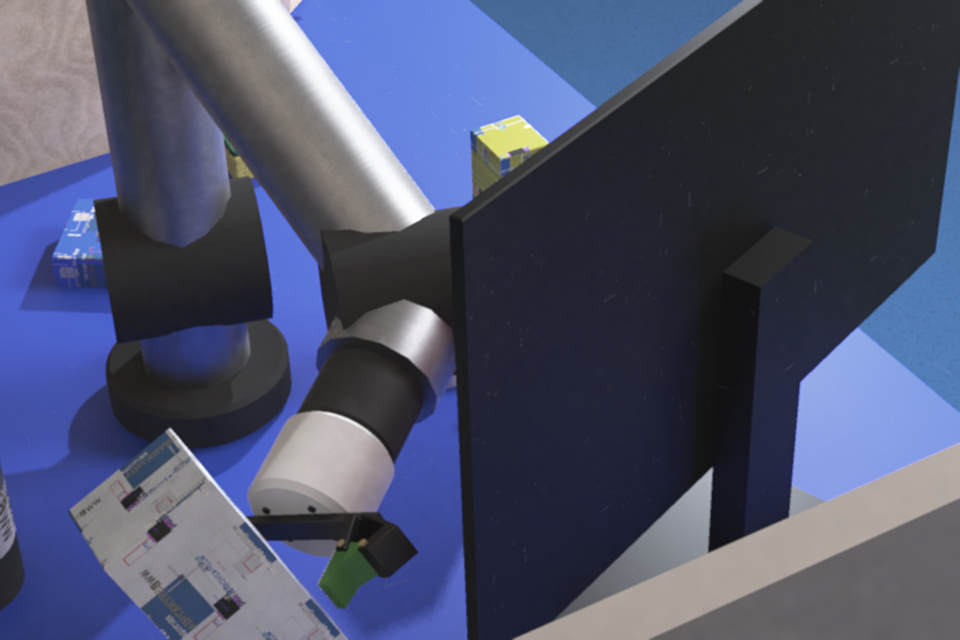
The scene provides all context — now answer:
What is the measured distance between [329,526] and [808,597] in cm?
56.4

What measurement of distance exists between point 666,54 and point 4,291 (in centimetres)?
165.1

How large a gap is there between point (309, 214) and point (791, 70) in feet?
1.000

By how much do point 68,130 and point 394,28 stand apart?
0.346 m

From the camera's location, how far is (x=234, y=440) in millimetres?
1501

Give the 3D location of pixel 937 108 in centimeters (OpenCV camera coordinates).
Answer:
(29.4, -13.6, 135.1)

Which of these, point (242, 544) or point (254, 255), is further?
point (254, 255)

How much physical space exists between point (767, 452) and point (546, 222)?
320 mm

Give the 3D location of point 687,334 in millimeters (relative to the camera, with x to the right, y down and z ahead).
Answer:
(116, 8, 1179)

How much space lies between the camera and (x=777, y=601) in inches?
24.40

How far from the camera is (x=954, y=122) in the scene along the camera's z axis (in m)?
2.959

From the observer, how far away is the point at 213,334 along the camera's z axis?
1.476m

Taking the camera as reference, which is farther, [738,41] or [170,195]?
[170,195]

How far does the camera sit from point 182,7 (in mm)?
1289

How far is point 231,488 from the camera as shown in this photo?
1.467m

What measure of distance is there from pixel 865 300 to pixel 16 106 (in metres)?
0.753

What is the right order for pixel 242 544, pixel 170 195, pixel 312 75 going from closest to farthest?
pixel 242 544 → pixel 312 75 → pixel 170 195

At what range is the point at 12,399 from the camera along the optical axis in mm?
1551

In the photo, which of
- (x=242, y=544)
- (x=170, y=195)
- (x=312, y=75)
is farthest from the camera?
(x=170, y=195)

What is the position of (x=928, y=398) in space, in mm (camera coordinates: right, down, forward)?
(325, 57, 1524)

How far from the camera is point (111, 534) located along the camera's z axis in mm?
1068

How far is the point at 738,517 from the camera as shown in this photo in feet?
4.201
